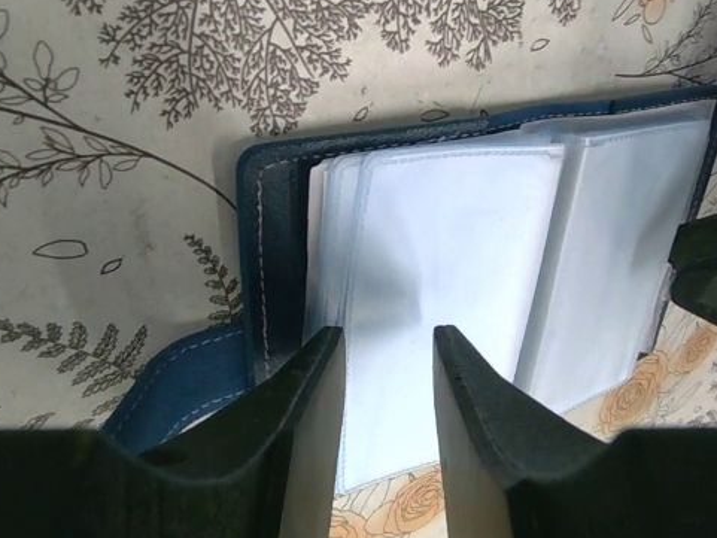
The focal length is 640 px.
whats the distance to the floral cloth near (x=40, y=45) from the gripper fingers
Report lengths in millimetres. The floral cloth near (x=40, y=45) sits 89 millimetres from the gripper's fingertips.
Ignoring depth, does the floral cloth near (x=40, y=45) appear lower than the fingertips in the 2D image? No.
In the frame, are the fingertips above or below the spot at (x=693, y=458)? In the frame, the fingertips are above the spot at (x=693, y=458).
